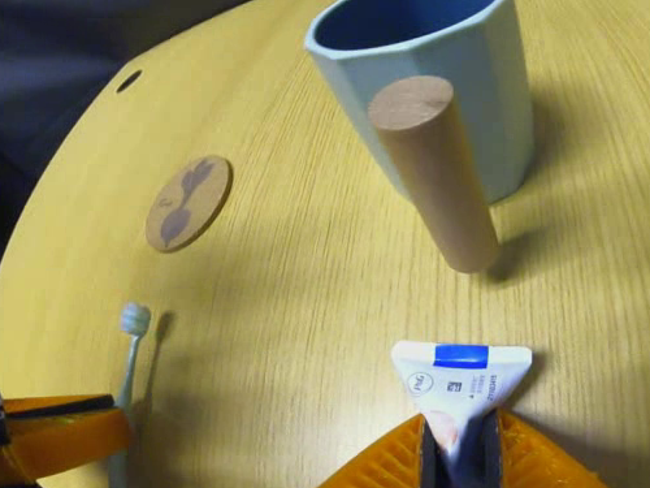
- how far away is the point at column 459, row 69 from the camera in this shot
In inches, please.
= 4.3
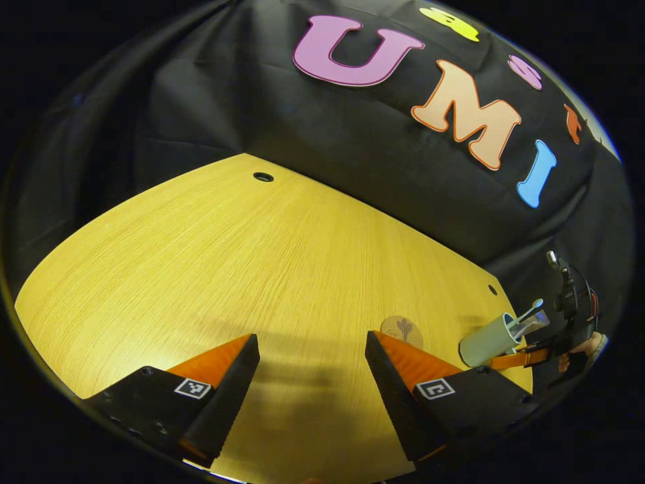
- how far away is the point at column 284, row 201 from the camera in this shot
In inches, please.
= 17.7
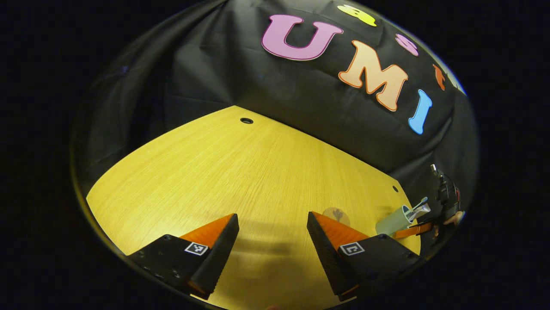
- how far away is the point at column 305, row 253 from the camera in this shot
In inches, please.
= 6.9
